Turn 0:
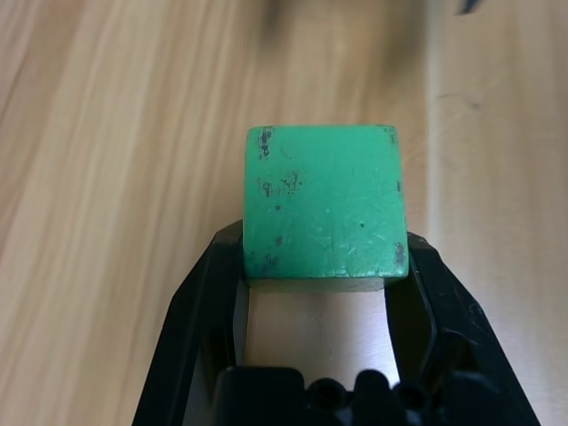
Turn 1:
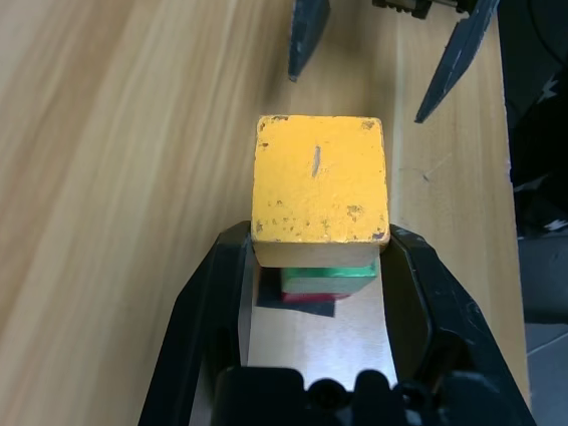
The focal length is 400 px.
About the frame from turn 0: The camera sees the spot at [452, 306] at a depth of 8.2 centimeters.
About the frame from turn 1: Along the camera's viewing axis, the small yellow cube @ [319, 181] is 10.3 centimeters out.
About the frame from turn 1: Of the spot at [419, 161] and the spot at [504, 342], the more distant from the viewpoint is the spot at [419, 161].
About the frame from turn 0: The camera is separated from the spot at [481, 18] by 23.0 centimeters.
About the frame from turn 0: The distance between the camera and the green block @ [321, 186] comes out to 9.6 centimeters.
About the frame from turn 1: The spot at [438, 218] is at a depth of 26.9 centimeters.
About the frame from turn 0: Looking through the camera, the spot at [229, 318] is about 7.8 centimeters away.
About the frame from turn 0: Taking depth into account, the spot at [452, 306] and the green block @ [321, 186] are 3.9 centimeters apart.
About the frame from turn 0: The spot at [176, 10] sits 25.3 centimeters from the camera.
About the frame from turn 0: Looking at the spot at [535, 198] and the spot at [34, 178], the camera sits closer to the spot at [535, 198].
